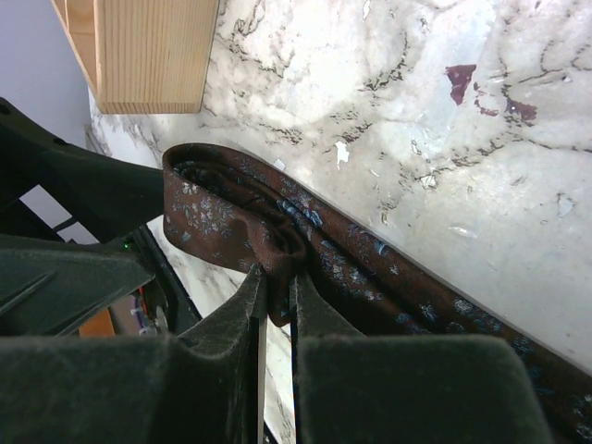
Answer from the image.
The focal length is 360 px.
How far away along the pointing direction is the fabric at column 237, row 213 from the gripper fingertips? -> Around 1.1 centimeters to go.
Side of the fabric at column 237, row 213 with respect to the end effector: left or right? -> Left, as far as I can tell.
